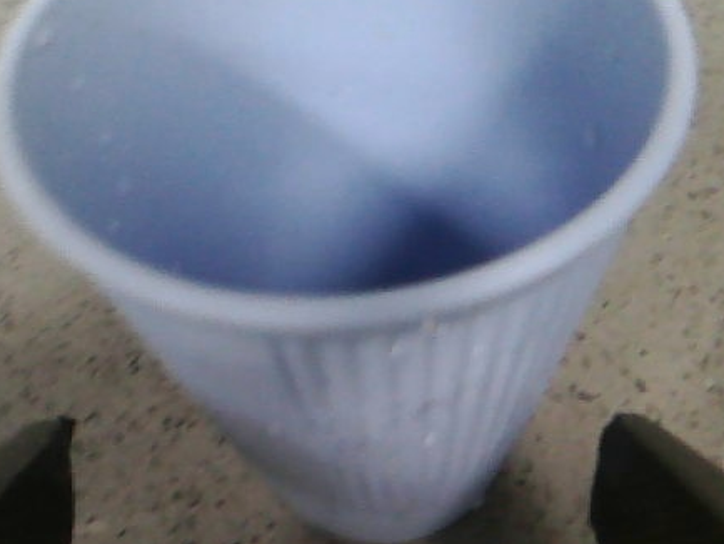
Question: Report the depth value at the spot at x=691, y=376. Answer in mm. A rough figure will do.
Answer: Approx. 187 mm

Question: Report the depth value at the spot at x=519, y=60. Answer in mm. A rough figure will do.
Answer: Approx. 126 mm

Question: Report the depth value at the spot at x=397, y=69. Answer in mm. A rough figure will do.
Answer: Approx. 143 mm

Question: Report the depth value at the spot at x=279, y=20. Answer in mm. A rough figure will do.
Answer: Approx. 136 mm

Question: Report the depth value at the spot at x=74, y=15. Answer in mm. A rough figure will do.
Answer: Approx. 110 mm

Question: Report the depth value at the spot at x=266, y=62. Answer in mm. A rough figure will do.
Answer: Approx. 140 mm

Question: how far away is the spot at x=74, y=15 from the spot at x=397, y=69
Answer in mm. A rough figure will do.
Answer: Approx. 56 mm

